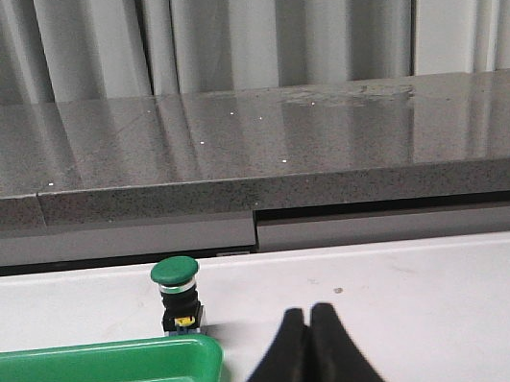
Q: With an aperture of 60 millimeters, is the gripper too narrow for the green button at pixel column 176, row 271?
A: no
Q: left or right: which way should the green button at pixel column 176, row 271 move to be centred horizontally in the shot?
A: right
